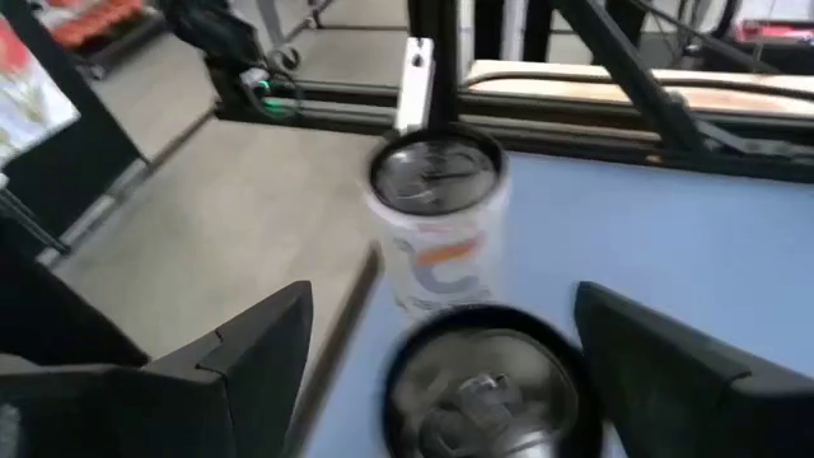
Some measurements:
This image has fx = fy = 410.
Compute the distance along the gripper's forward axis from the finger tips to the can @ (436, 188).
5.7 cm
